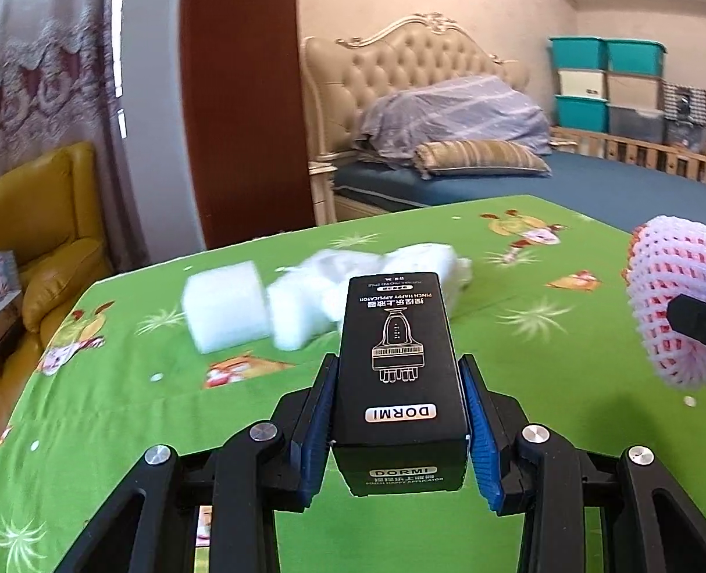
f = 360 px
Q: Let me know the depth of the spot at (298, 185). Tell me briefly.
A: Seen from the camera, the spot at (298, 185) lies at a depth of 81.3 cm.
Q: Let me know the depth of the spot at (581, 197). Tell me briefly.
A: Seen from the camera, the spot at (581, 197) lies at a depth of 103.4 cm.
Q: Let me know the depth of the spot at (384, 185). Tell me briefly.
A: Seen from the camera, the spot at (384, 185) lies at a depth of 162.8 cm.
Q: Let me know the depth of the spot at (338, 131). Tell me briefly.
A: Seen from the camera, the spot at (338, 131) lies at a depth of 193.1 cm.
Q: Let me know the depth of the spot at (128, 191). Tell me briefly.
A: Seen from the camera, the spot at (128, 191) lies at a depth of 138.9 cm.
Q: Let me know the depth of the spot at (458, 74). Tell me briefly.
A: Seen from the camera, the spot at (458, 74) lies at a depth of 215.7 cm.
